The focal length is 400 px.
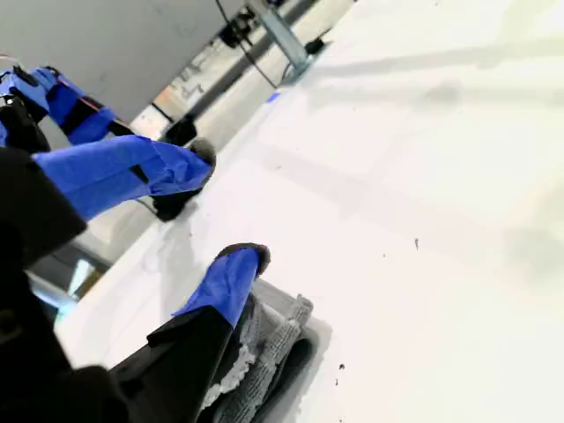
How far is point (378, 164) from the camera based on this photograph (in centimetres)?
31.7

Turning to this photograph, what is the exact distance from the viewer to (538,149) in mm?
221

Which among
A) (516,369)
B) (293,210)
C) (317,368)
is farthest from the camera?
(293,210)

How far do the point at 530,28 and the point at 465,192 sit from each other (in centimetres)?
16.2

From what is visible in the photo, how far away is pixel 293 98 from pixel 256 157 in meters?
0.116

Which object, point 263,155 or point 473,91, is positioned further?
point 263,155

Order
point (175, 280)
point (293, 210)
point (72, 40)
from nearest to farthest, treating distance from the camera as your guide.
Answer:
point (293, 210)
point (175, 280)
point (72, 40)

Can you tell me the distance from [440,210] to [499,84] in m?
0.113

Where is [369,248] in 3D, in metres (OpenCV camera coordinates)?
(0.056, 0.024, 0.262)

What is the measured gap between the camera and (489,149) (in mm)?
246

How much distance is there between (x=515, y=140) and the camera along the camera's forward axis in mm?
236

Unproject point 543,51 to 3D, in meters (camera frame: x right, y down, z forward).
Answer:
(0.177, -0.109, 0.272)

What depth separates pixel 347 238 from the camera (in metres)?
0.284

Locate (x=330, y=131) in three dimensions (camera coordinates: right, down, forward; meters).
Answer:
(0.048, -0.083, 0.418)

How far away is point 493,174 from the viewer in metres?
0.231

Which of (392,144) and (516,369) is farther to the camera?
(392,144)

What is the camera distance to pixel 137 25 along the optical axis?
0.980 meters

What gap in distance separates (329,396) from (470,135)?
187 mm

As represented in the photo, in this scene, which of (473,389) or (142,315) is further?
(142,315)

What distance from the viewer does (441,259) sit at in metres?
0.218

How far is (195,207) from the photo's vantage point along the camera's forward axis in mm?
555

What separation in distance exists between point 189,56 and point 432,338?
1.055 m

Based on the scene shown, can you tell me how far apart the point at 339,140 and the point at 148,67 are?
82.0 cm
